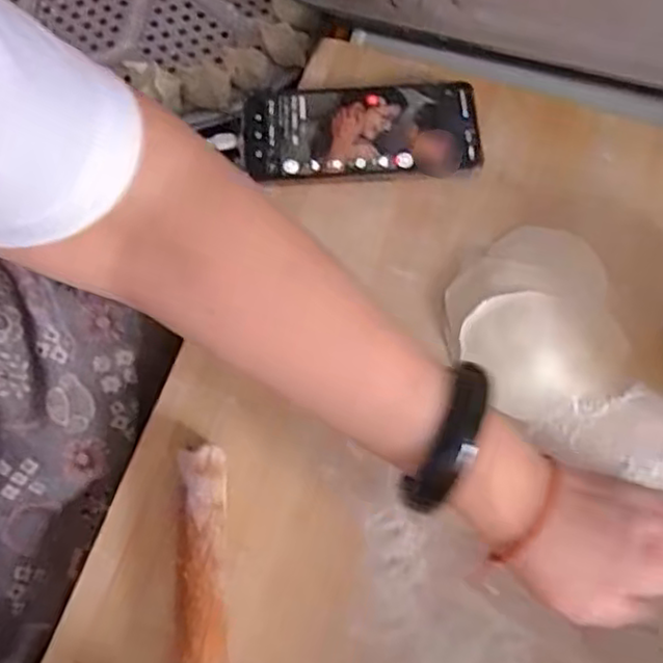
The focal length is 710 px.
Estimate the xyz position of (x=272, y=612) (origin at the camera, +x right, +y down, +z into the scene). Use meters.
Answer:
(-0.031, 0.153, 0.392)

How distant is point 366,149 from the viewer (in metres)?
0.494

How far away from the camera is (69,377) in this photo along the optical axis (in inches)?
17.20

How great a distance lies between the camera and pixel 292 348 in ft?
0.975

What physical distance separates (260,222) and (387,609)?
0.229 m

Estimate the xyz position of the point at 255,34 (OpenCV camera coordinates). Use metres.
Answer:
(-0.066, -0.259, 0.626)

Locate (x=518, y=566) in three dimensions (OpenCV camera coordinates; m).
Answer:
(0.085, 0.106, 0.317)

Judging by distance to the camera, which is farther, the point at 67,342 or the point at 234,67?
the point at 234,67

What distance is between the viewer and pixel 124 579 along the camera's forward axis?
406 millimetres

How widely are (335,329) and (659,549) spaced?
0.585 ft

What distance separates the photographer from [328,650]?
38.4 centimetres

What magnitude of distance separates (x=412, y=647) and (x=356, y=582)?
45mm

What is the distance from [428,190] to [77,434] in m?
0.275

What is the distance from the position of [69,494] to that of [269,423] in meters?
0.124

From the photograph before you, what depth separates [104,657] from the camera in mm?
389

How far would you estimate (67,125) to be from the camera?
23.6 cm

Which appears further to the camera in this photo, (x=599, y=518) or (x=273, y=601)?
(x=273, y=601)

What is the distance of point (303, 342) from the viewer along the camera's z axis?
11.64 inches

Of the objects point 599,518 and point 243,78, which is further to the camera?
point 243,78

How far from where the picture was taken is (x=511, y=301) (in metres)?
0.429

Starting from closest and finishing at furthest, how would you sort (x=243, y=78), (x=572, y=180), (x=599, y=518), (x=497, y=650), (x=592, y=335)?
(x=599, y=518) → (x=497, y=650) → (x=592, y=335) → (x=572, y=180) → (x=243, y=78)

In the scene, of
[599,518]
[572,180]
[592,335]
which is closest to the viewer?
[599,518]

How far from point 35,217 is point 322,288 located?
4.22 inches
